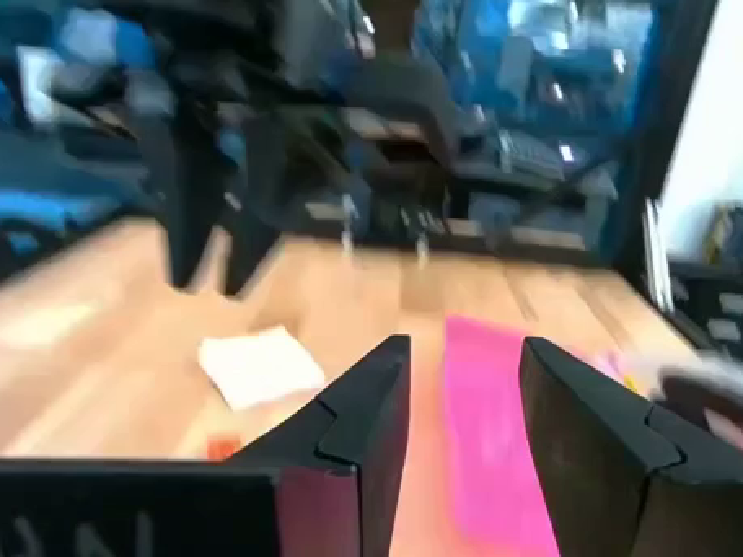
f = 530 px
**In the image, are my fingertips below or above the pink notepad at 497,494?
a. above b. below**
a. above

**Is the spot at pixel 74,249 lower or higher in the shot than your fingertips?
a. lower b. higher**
b. higher

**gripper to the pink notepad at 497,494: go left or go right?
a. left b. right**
b. right

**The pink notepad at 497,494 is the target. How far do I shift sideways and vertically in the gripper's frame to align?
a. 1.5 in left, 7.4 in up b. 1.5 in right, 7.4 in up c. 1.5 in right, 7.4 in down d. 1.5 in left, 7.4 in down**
c. 1.5 in right, 7.4 in down

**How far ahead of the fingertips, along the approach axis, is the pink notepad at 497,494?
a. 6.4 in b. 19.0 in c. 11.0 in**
a. 6.4 in

